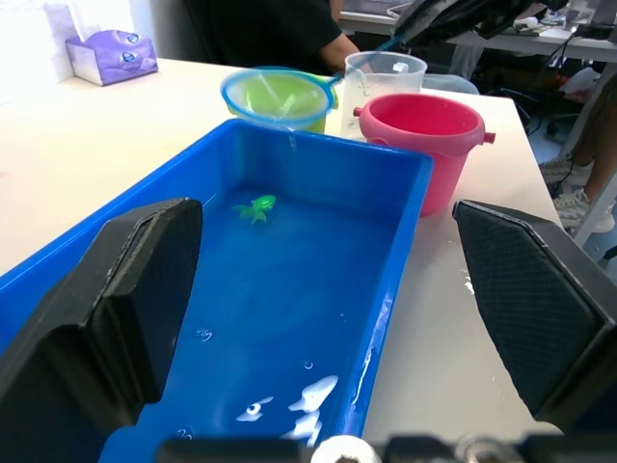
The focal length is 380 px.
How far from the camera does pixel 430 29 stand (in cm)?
30.2

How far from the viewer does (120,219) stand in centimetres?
7.3

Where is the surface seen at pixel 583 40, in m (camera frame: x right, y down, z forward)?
(0.733, -0.496, 0.996)

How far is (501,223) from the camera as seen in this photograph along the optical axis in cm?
7.8

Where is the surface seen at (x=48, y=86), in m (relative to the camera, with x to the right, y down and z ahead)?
(-0.471, -0.258, 0.684)

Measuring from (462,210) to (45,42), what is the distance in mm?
831

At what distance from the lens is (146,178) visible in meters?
0.279

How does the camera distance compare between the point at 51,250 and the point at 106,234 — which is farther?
the point at 51,250

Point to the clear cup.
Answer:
(384,76)

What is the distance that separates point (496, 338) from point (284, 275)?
0.220 meters

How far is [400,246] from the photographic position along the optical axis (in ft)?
0.766

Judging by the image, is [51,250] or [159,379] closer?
[159,379]

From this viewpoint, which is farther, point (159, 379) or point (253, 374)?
point (253, 374)

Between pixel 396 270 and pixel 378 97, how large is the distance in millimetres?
218

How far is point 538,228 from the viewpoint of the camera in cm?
7.1

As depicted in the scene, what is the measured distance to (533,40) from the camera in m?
1.015

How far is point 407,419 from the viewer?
0.709 feet

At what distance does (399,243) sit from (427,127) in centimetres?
21.1
